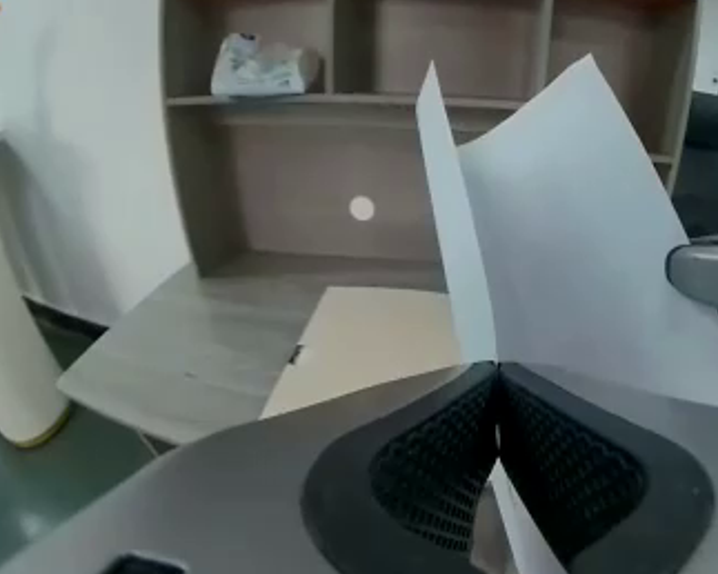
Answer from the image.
Prompt: Hey, which is nearer the camera, the shelf @ (385, 101) or the spot at pixel (432, 270)? Tell me briefly.
Response: The shelf @ (385, 101), it seems.

Prompt: How much distance separates the camera from the bag @ (261, 65)? Tell me briefly.
Response: The depth is 45.5 centimetres.

Prompt: What depth does the camera see the spot at pixel (205, 272) at? Tell me briefly.
Response: 72.8 centimetres from the camera.

Prompt: Any idea how far the shelf @ (385, 101) is from the spot at pixel (419, 43)? Tell me briefly.
Response: Around 17.1 centimetres.

Prompt: Tell me the distance from the viewpoint to the spot at pixel (207, 87). Tell me briefly.
Response: The depth is 58.2 centimetres.

